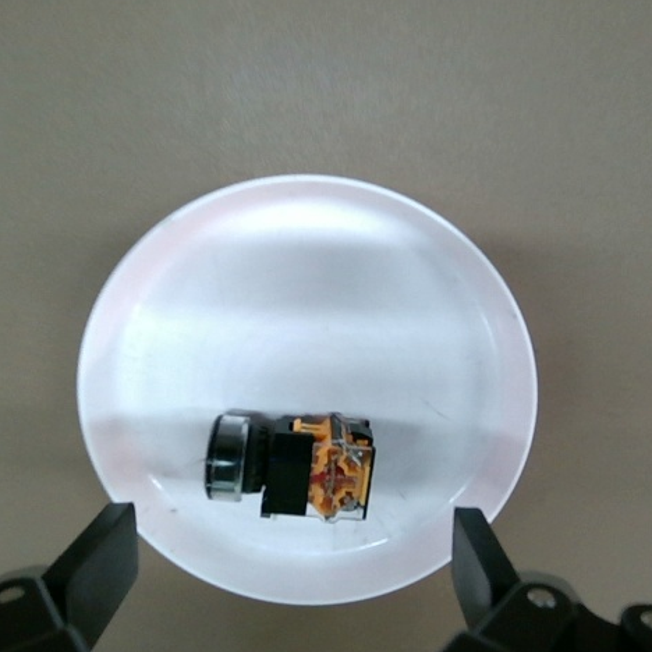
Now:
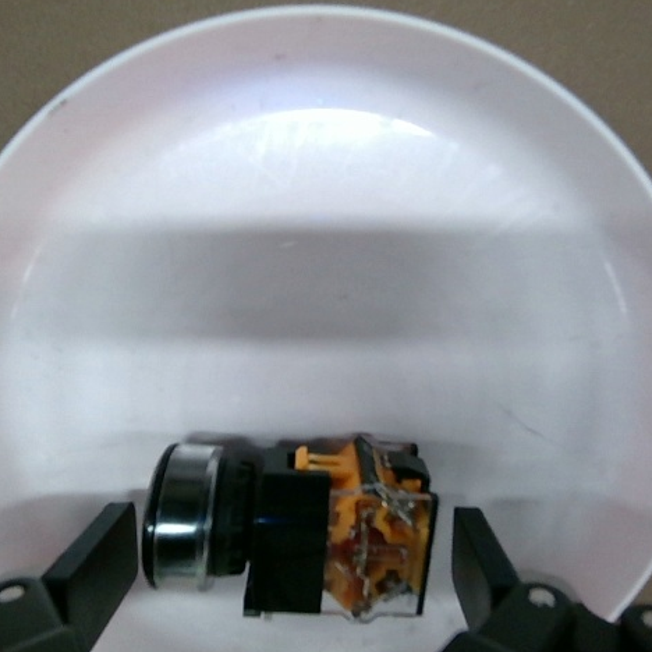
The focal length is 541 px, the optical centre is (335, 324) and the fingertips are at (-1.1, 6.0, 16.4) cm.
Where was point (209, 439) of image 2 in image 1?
[241, 413]
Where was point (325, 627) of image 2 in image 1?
[308, 524]
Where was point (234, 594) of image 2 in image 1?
[256, 503]
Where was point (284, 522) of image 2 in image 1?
[286, 461]
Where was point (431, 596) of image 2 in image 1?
[370, 509]
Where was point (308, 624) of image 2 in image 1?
[298, 522]
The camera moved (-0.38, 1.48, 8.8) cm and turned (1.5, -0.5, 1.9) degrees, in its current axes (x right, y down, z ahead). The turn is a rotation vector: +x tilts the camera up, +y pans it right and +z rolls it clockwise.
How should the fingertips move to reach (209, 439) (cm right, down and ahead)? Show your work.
In image 1: (241, 413)
Lens distortion: small
Without the rotation = (241, 413) rotated by (-1.5, 0.5, -1.9) degrees = (249, 430)
Parallax in x = 249 - 209 = 40 px
Pixels from centre = 249 - 335 = -86 px
Depth = (focal length × move right - pixels from centre × move ahead) / parallax = (541 × (-0.38) - (-86) × 8.8) / 40 = (-205.58 - (-756.8)) / 40 = 551.22 / 40 = 13.8 cm
Right of the camera = (x - centre x) × depth / focal length = (209 - 335) × 13.8 / 541 = -3.2 cm
Down from the camera = (y - centre y) × depth / focal length = (439 - 324) × 13.8 / 541 = 2.9 cm
Offset = (right, down, depth) - fingertips = (-3.2, 2.9, 13.8) - (-1.1, 6.0, 16.4) = (-2.1, -3.1, -2.6) cm
Between the fingers? no
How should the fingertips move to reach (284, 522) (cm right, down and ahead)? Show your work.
In image 1: (286, 461)
Lens distortion: small
Without the rotation = (286, 461) rotated by (-1.5, 0.5, -1.9) degrees = (295, 478)
Parallax in y = 478 - 522 = -44 px
Pixels from centre = 478 - 324 = 154 px
Depth = (focal length × move down - pixels from centre × move ahead) / parallax = (541 × 1.48 - 154 × 8.8) / (-44) = (800.68 - 1355.2) / (-44) = -554.52 / (-44) = 12.6 cm
Right of the camera = (x - centre x) × depth / focal length = (284 - 335) × 12.6 / 541 = -1.2 cm
Down from the camera = (y - centre y) × depth / focal length = (522 - 324) × 12.6 / 541 = 4.6 cm
Offset = (right, down, depth) - fingertips = (-1.2, 4.6, 12.6) - (-1.1, 6.0, 16.4) = (-0.1, -1.4, -3.8) cm
Between the fingers? maybe
